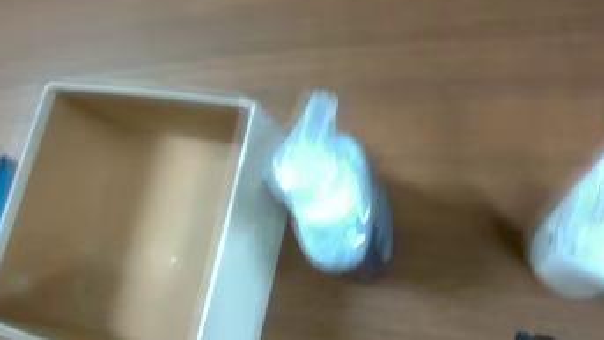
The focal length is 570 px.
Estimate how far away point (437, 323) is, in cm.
38.8
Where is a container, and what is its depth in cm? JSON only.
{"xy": [125, 282], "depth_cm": 48.3}
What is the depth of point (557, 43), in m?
0.417
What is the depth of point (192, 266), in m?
0.466
